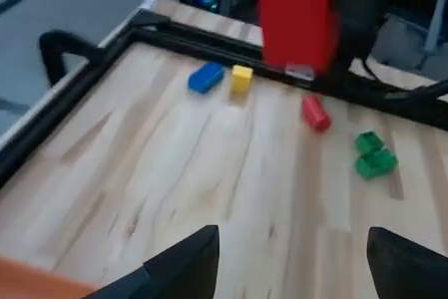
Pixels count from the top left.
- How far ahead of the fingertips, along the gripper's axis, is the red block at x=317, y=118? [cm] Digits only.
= 42.7
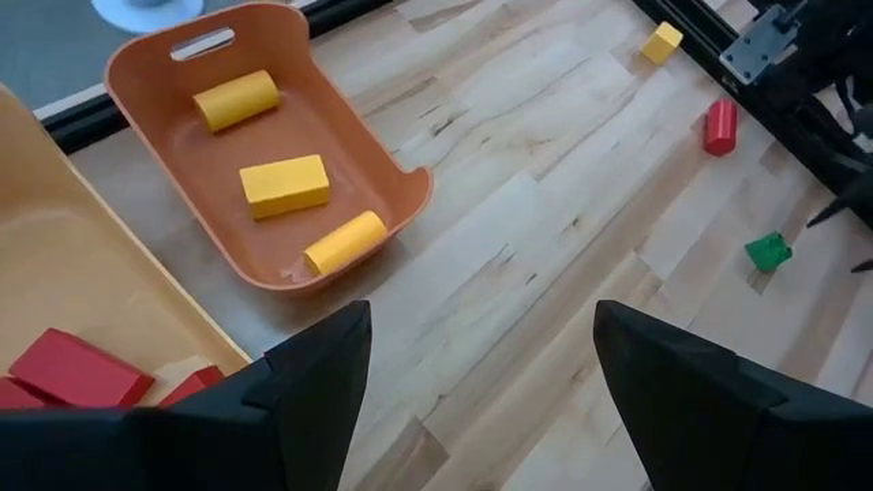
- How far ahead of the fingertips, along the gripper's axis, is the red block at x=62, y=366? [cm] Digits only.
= 11.8
